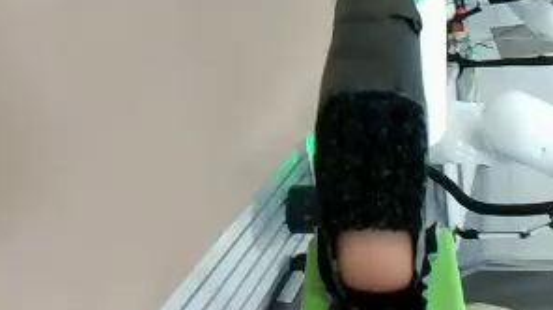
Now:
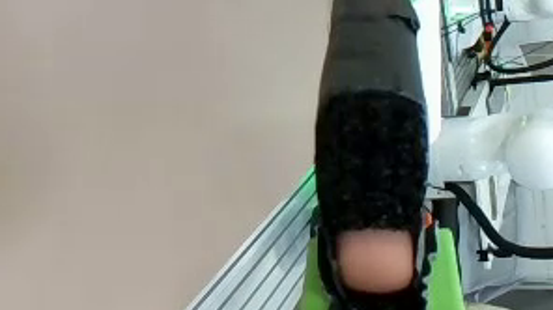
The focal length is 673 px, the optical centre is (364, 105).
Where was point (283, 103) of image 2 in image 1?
[268, 84]
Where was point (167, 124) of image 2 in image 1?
[158, 104]
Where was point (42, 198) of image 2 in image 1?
[36, 181]
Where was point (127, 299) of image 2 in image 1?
[119, 283]
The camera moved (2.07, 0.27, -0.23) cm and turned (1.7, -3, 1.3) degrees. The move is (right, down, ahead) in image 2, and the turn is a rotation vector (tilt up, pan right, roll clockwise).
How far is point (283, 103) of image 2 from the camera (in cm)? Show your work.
Match in image 1: (268, 84)
Lens distortion: small
With the camera's turn undone = (268, 84) rotated by (-1.7, 3, -1.3) degrees = (304, 106)
Shift in x = 304 - 283 = 21 px
Pixels from centre = 304 - 364 = -60 px
Depth = (focal length * move right - pixels from centre * move ahead) / shift = (673 * 2.07 - (-60) * (-0.23)) / 21 = (1393.11 - 13.8) / 21 = 1379.31 / 21 = 65.7 cm
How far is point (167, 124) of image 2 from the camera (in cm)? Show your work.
Match in image 1: (158, 104)
Lens distortion: too large to triangulate
Depth by eye ~ 46.3 cm
